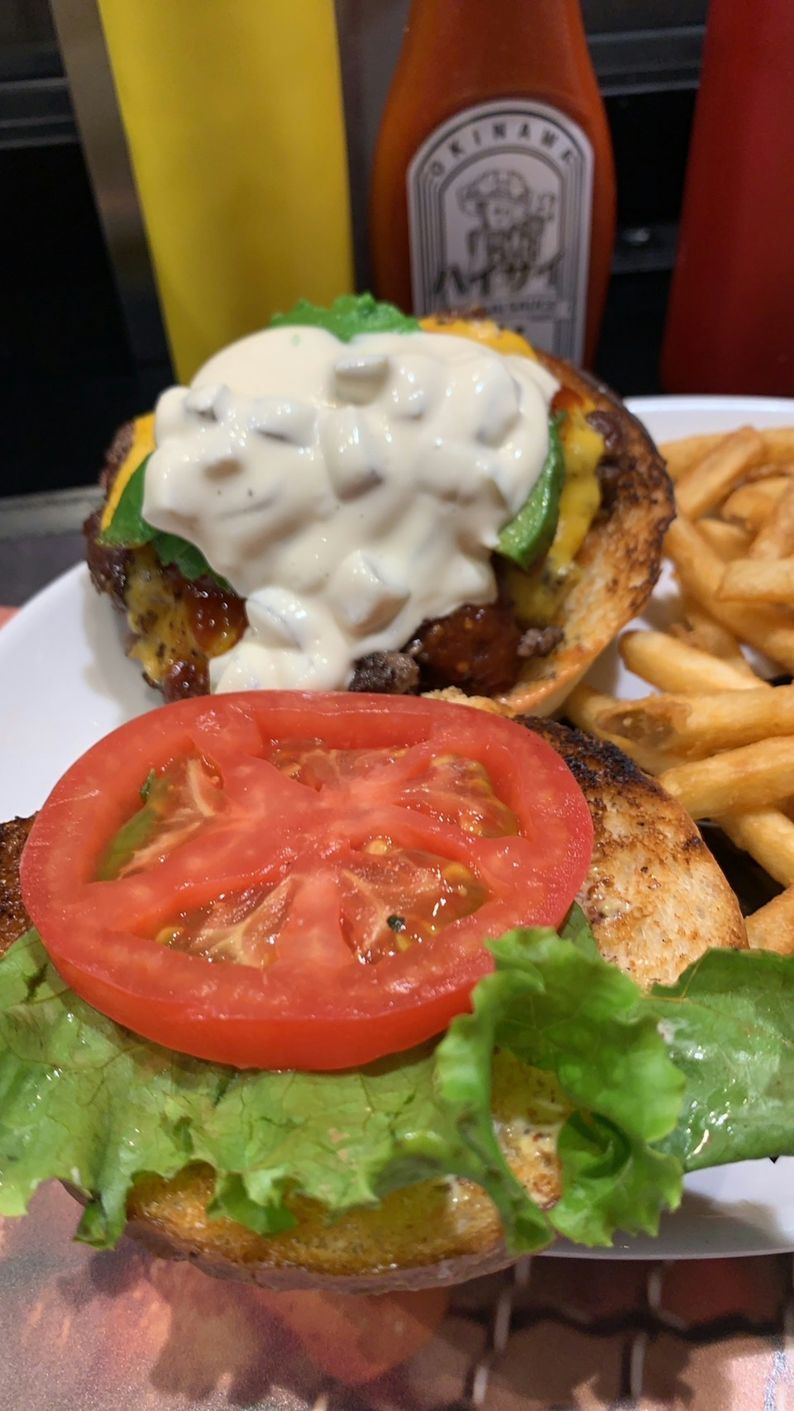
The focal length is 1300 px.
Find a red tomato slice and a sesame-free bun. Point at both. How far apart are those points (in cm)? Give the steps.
Red tomato slice: at (301, 869), depth ≈ 18.0 cm
Sesame-free bun: at (458, 1219), depth ≈ 17.8 cm
Offset in the image plane ≈ 5.2 cm
Depth offset = 18.0 − 17.8 = 0.2 cm
Distance = √(offset in the image plane² + depth offset²) = √(5.2² + 0.2²) = 5.2 cm
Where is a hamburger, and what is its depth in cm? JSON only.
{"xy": [379, 512], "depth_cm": 24.7}
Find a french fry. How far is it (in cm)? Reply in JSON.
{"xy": [683, 665], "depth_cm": 26.1}
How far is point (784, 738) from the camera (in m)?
0.241
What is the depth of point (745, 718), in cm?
24.4
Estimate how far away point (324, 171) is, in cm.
34.7
